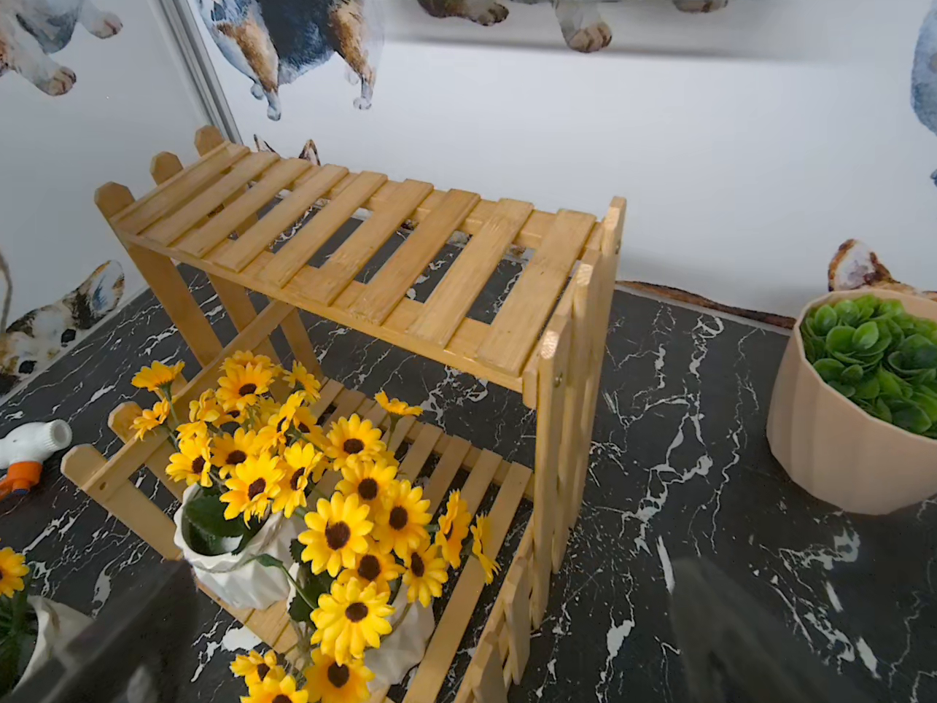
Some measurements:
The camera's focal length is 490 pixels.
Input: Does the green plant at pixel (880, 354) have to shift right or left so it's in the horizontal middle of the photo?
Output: left
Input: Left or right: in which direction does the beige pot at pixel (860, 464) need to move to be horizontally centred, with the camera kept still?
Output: left
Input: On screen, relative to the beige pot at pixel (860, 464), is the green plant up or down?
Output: up
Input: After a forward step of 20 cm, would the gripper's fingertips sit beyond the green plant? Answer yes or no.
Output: no
